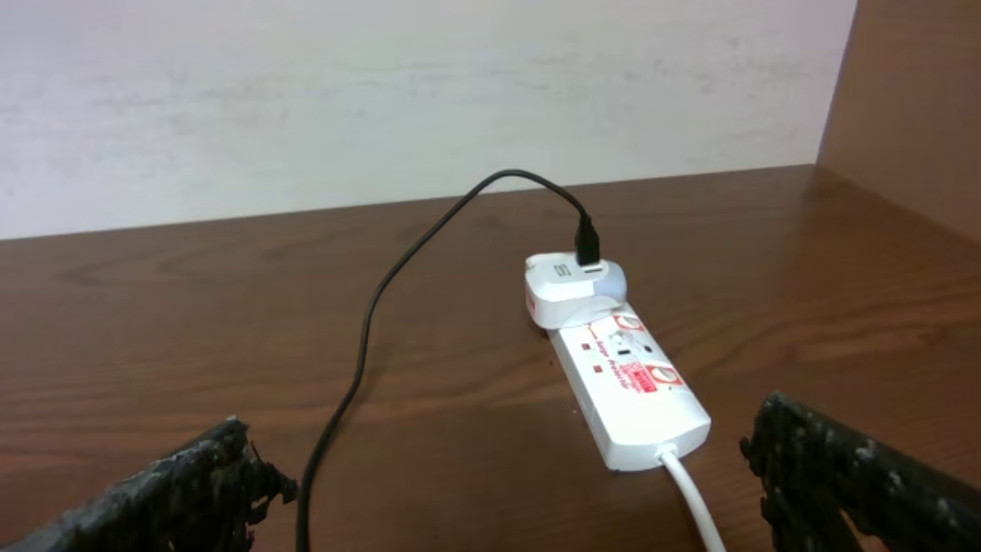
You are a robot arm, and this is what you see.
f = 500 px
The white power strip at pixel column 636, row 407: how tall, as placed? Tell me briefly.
As it sits, the white power strip at pixel column 636, row 407 is 0.028m tall.
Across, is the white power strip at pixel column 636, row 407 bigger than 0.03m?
Yes.
